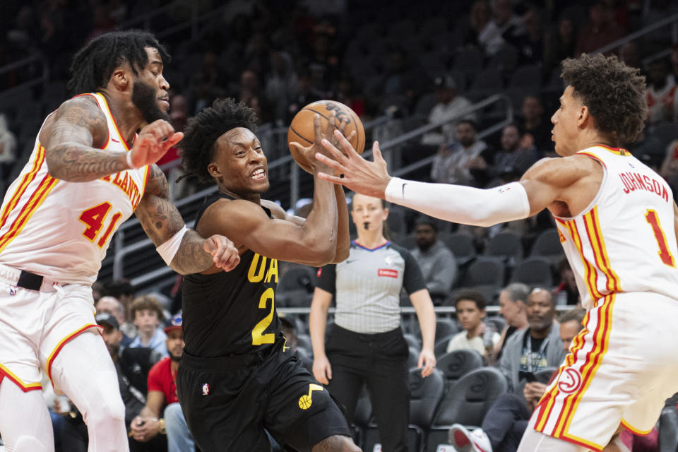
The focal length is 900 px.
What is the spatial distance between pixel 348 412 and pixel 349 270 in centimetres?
108

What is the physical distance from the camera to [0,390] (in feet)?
12.6

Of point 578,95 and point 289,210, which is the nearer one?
point 578,95

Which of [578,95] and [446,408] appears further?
[446,408]

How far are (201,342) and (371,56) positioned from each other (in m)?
11.8

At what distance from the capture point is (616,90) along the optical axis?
404 centimetres

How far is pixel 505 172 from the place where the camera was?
10.3 meters

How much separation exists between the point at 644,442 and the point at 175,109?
1031cm

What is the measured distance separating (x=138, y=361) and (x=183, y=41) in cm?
1143

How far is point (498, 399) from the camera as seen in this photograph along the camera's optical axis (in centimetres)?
673

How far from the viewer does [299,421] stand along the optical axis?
423cm

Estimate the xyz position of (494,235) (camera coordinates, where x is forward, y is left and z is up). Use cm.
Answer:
(1076, -185, -11)

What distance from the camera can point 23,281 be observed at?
3941 mm

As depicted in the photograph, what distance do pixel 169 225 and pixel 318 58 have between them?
10830 mm

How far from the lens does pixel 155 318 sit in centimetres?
913

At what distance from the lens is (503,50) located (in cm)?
1356

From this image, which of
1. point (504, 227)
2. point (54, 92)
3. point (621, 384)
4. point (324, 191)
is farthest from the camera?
point (54, 92)

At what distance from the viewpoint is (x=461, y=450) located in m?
6.23

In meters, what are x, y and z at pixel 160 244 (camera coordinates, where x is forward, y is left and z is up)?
(4.45, 0.88, -0.09)

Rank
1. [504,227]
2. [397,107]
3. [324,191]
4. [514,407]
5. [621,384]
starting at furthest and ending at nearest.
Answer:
[397,107]
[504,227]
[514,407]
[324,191]
[621,384]

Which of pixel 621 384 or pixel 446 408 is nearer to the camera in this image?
pixel 621 384

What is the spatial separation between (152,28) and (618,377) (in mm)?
16254

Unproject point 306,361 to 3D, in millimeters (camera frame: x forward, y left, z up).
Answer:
(8133, 290, -1226)
